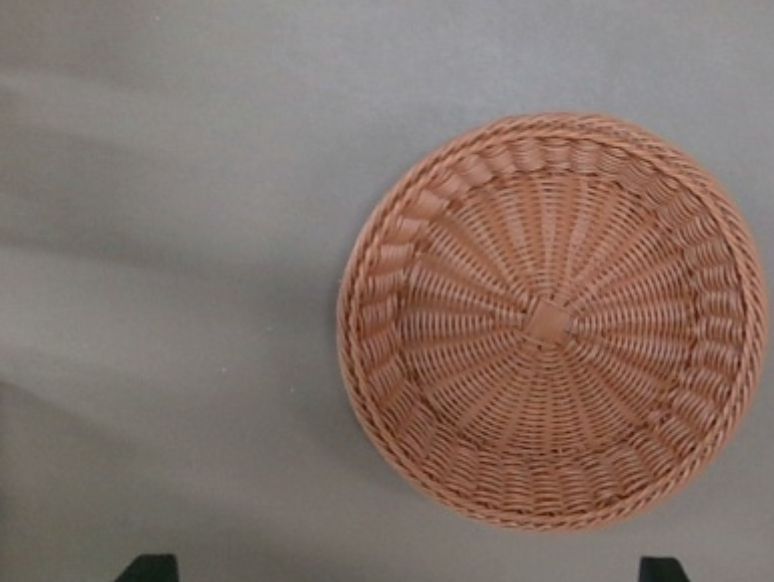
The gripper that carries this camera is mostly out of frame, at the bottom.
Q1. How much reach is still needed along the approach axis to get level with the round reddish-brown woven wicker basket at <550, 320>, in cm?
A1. approximately 40.7 cm

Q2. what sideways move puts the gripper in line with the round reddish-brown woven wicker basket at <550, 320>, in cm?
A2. 7.1 cm to the right

